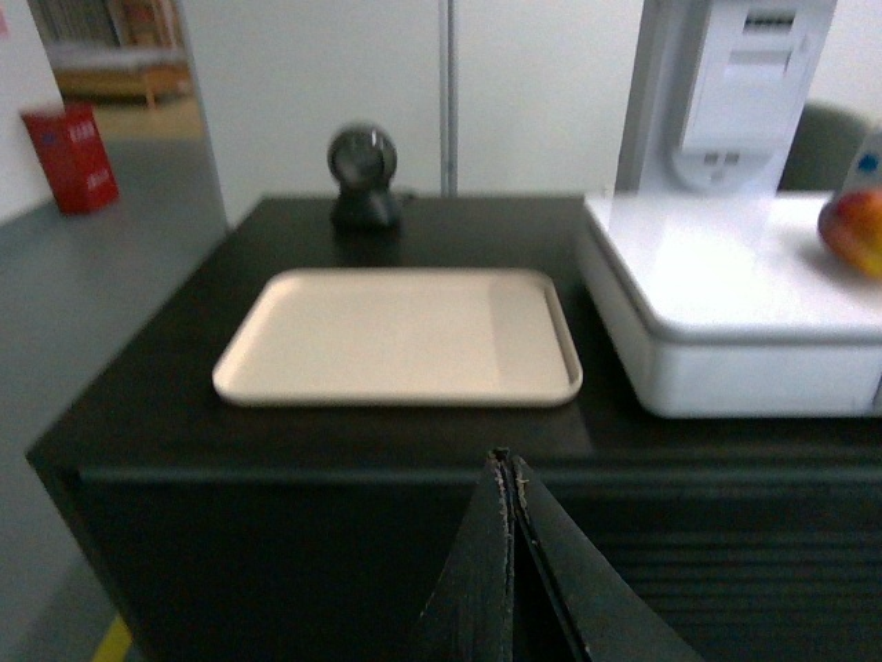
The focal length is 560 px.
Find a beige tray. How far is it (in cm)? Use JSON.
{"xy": [328, 337], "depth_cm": 51.9}
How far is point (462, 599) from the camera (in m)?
0.07
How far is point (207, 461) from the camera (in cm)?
39.6
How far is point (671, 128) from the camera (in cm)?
61.8
